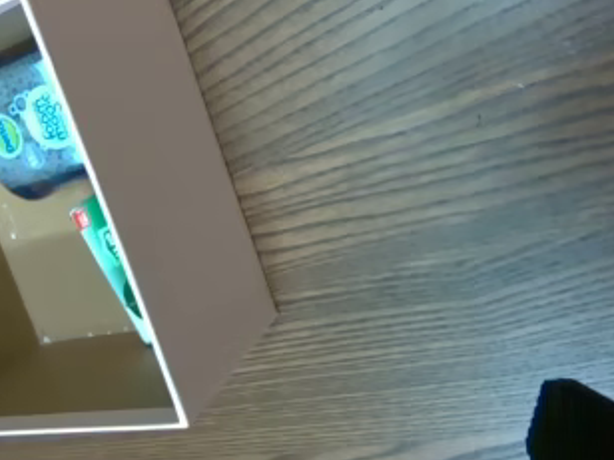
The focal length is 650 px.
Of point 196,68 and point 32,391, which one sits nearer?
point 196,68

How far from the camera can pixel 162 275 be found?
0.266m

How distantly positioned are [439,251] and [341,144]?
0.223 ft

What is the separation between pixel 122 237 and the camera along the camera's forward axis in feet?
0.809

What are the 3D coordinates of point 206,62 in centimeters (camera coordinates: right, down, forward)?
(-5.2, -8.6, 32.2)

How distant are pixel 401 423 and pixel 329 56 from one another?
0.193m

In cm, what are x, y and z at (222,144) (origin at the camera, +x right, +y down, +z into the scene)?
(-4.5, -4.5, 33.4)

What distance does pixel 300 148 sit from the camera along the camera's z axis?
0.322 meters

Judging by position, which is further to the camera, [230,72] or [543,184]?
[230,72]

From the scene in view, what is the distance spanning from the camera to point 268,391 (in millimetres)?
378

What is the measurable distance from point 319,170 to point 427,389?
0.124m

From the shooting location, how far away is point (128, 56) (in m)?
0.274

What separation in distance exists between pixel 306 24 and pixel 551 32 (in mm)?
104

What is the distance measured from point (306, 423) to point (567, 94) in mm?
220

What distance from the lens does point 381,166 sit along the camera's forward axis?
31.2 cm

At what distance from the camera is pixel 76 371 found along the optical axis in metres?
0.362

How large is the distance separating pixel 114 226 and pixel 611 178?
20.3 cm

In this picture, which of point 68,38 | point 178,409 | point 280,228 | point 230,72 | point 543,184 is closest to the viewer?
point 68,38

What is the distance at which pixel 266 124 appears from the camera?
12.72 inches

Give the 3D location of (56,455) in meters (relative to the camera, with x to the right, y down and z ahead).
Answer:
(-0.182, 0.164, 0.462)

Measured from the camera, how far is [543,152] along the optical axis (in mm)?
288

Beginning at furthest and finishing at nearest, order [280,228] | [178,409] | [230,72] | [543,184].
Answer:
[280,228] → [230,72] → [543,184] → [178,409]

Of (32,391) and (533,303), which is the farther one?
(32,391)
